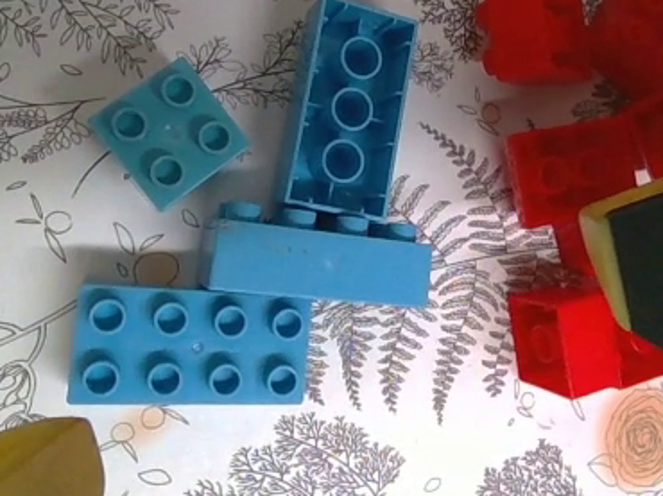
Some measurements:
1. What vertical correction in the tool frame aligns the tool tip with the blue brick located at 167,129? Give it in centimetres. Return JSON. Count up as positive.
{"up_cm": 0.3}
2. Teleop check — nudging the hand 6 centimetres forward, would it still be short of the blue brick located at 167,129? Return JSON.
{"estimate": true}
3. sideways move needed to align with the blue brick located at 167,129? Give it in centimetres. Return JSON. Use signs: + is left.
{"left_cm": 6.5}
